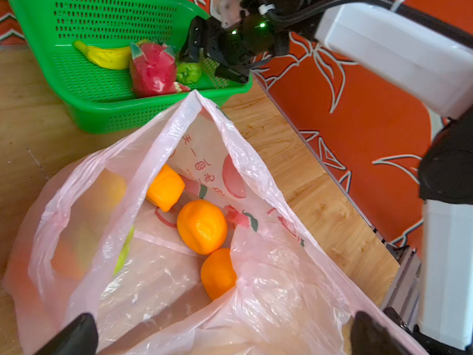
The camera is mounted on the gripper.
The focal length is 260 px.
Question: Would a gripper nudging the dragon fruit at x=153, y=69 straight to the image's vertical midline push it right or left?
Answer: Right

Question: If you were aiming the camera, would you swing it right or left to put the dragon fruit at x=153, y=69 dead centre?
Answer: Left

